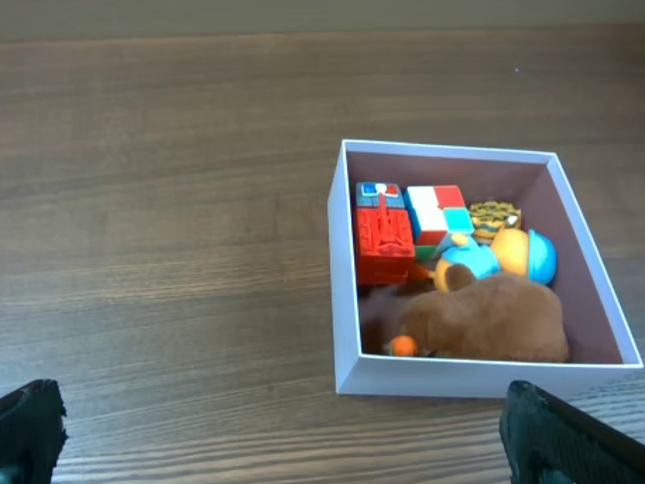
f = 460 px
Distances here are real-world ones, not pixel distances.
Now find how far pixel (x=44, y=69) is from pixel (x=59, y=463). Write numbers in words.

forty-five centimetres

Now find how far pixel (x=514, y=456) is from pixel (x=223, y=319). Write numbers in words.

thirty-two centimetres

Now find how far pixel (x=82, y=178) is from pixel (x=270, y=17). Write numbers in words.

thirty-three centimetres

